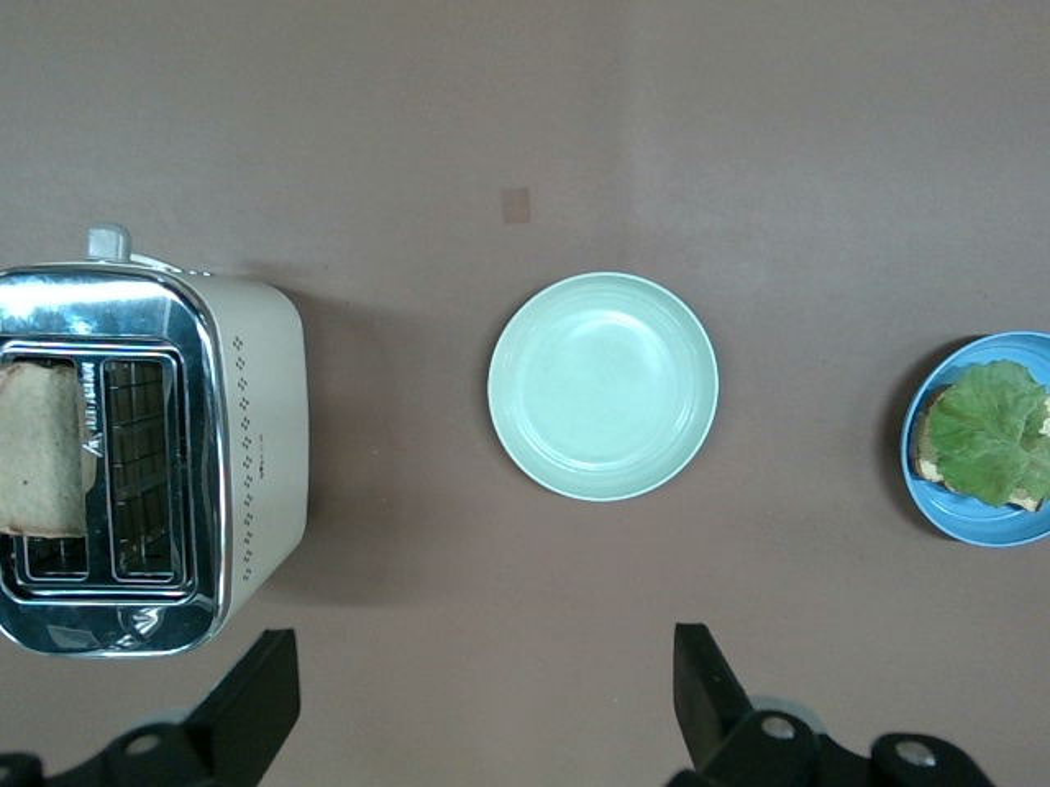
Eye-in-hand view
Operator: Before I do anything, I need to know how wide the plate seen at 602,373 is. (in centimetres)
Robot: 20.0 centimetres
Operator: Compare the depth of the plate seen at 602,373 and the toaster seen at 187,359; which is closer to the camera?
Robot: The toaster
Operator: How far away from the viewer does the tan bread slice seen at 45,474 sit? (in centimetres)
Robot: 37.9 centimetres
